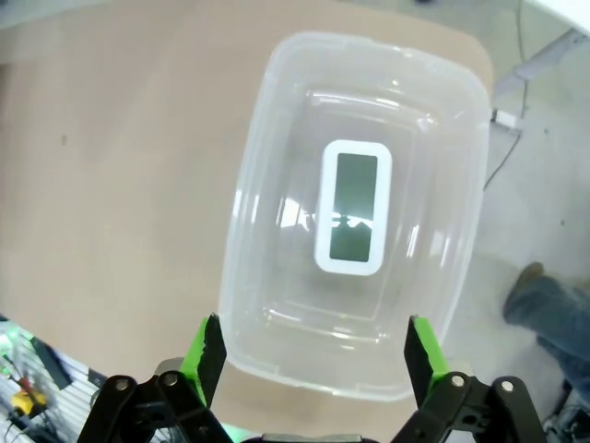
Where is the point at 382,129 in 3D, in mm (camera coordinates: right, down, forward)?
(98, -106, 326)

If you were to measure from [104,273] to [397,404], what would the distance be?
404 mm

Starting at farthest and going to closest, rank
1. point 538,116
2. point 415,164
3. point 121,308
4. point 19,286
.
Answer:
point 538,116
point 19,286
point 121,308
point 415,164

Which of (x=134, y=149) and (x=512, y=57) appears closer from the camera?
(x=134, y=149)

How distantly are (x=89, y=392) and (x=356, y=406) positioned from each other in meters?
0.571

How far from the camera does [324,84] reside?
1.071ft

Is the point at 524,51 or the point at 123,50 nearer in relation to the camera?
the point at 123,50

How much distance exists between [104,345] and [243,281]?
10.29 inches

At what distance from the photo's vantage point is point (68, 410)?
23.56 inches

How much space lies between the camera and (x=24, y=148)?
428 mm

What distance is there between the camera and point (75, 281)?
0.417 m

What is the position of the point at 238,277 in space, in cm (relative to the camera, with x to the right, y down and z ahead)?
(-4.5, 4.1, 30.5)

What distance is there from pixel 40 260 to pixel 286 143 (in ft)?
1.396

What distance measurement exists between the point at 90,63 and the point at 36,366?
0.696m

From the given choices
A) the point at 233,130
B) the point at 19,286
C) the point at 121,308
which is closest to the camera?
the point at 233,130

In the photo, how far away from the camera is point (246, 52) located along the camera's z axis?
345mm

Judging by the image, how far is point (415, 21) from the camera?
0.305m

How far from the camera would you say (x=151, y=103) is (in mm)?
373

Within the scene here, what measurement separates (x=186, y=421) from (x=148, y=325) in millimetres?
359

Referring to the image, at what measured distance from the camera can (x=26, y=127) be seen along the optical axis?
42.5cm

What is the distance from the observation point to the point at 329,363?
341mm

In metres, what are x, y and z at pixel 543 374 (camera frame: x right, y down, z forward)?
(0.980, 0.541, 0.931)

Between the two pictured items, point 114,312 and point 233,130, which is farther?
point 114,312
